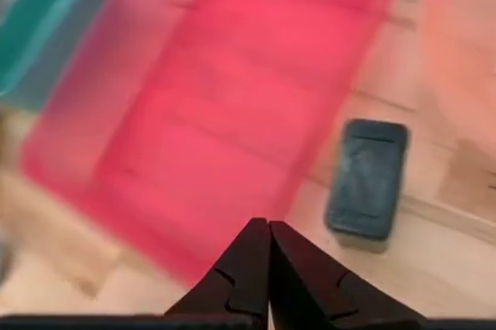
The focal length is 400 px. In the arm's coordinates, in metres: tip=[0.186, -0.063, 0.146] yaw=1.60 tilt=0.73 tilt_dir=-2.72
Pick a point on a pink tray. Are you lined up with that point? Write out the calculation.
Pink tray: pixel (198, 96)
Going straight down, the gripper lands at: (330, 268)
Error right in the picture ≈ -0.097 m
Error up in the picture ≈ 0.139 m
Picture right, in the arm's axes = (cos(yaw), sin(yaw)) = (cos(1.60), sin(1.60)) = (-0.029, 1.000)
Picture up, in the arm's axes = (-sin(yaw), cos(yaw)) = (-1.000, -0.029)
Move = error right * picture right + error up * picture up = -0.097 * (-0.029, 1.000) + 0.139 * (-1.000, -0.029) = (-0.136, -0.101) m
New position = tip + move = (0.186, -0.063) + (-0.136, -0.101) = (0.050, -0.164) m
Distance to move = sqrt((-0.136)^2 + (-0.101)^2) = 0.169 m
Lined up (within 0.02 m)? 0.169 >= 0.02, so no
